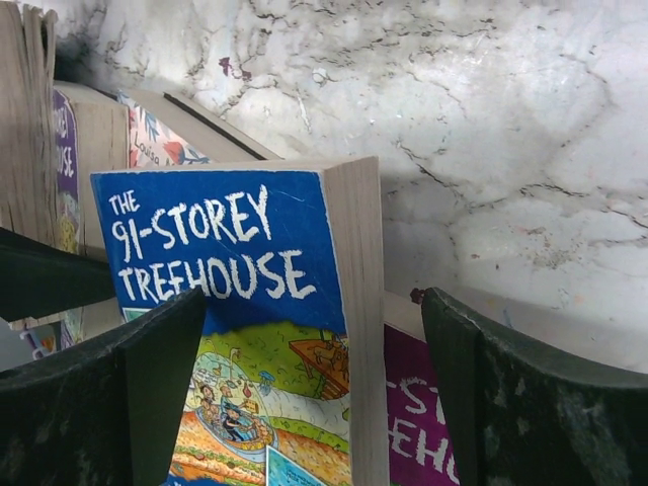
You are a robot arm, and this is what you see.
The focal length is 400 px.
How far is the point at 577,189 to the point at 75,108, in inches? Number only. 8.8
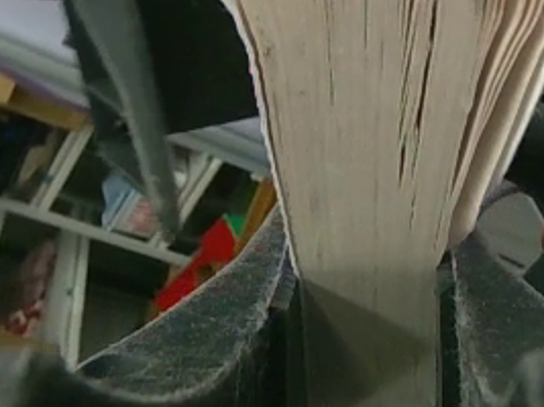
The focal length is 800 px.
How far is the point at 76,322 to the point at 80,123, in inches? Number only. 24.6
